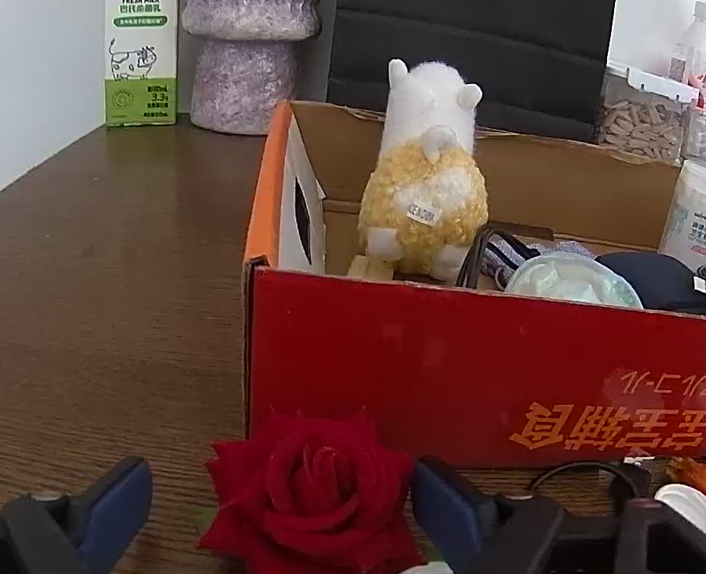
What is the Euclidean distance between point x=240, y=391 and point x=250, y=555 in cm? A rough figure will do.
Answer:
about 9 centimetres
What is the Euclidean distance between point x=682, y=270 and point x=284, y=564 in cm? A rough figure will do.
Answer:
about 27 centimetres
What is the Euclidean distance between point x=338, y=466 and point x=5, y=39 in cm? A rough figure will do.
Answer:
about 69 centimetres
